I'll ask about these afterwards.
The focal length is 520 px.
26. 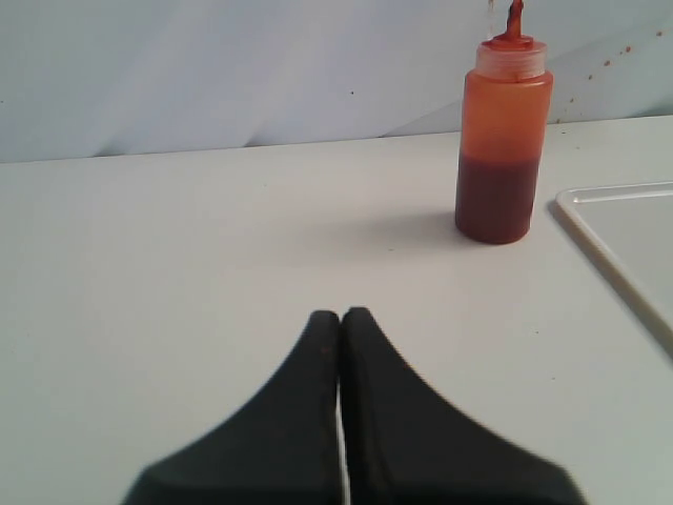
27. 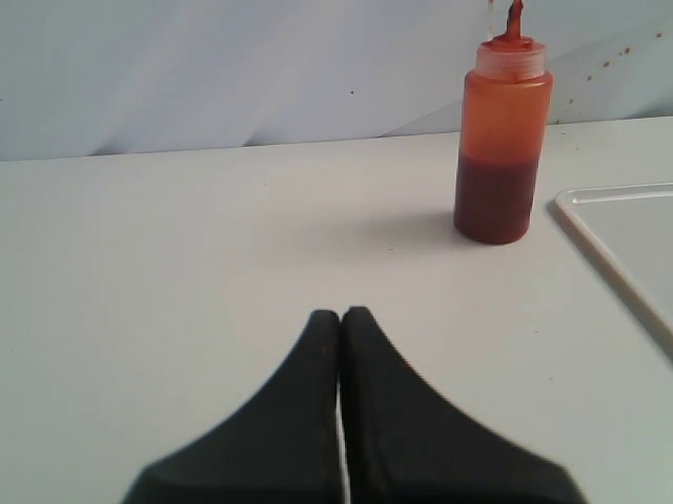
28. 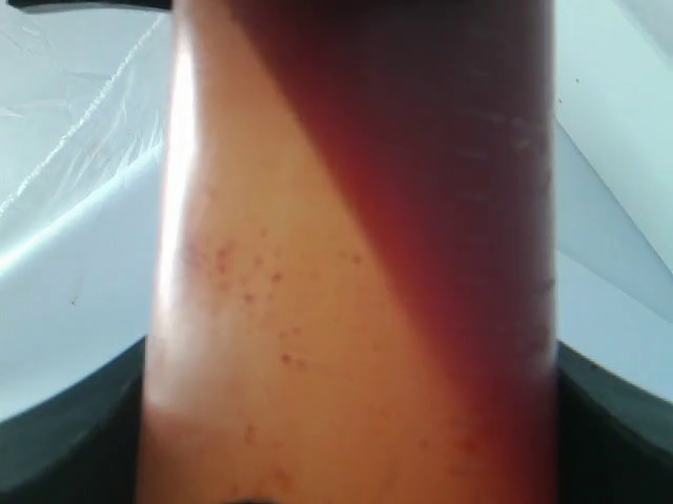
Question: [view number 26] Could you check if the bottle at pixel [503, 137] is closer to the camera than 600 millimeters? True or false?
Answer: true

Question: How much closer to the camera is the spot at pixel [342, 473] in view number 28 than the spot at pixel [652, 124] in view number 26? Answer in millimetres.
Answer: 597 millimeters

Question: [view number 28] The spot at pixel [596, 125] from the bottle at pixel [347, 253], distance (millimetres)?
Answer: 381 millimeters

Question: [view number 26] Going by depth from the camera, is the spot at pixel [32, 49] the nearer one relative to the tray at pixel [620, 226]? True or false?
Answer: false

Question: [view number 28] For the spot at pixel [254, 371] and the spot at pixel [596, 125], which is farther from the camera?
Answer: the spot at pixel [596, 125]

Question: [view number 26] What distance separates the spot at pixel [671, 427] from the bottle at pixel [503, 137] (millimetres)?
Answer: 229 millimeters

